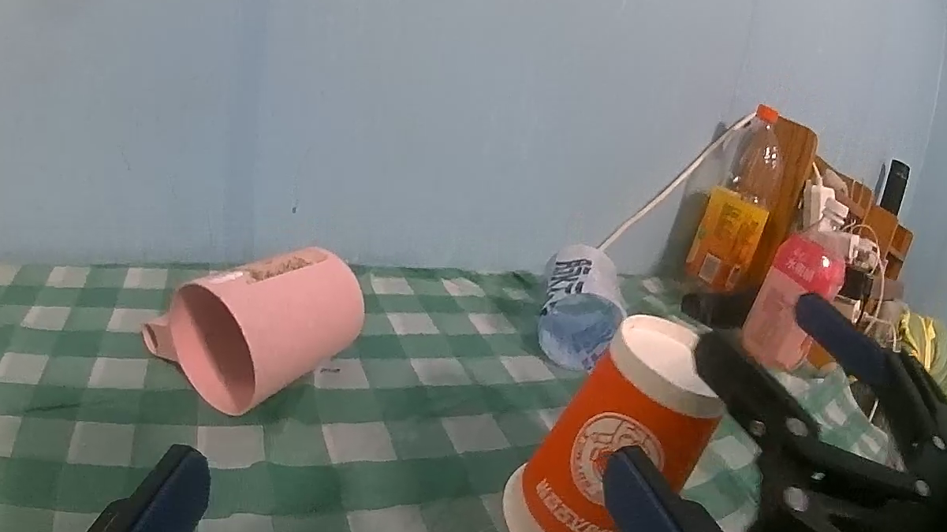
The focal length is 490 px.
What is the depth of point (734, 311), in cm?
48.0
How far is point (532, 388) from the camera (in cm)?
32.1
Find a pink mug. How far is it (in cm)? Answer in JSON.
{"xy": [266, 339], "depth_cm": 22.1}
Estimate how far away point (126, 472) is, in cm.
19.3
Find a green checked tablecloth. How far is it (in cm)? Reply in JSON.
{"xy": [329, 486], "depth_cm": 21.8}
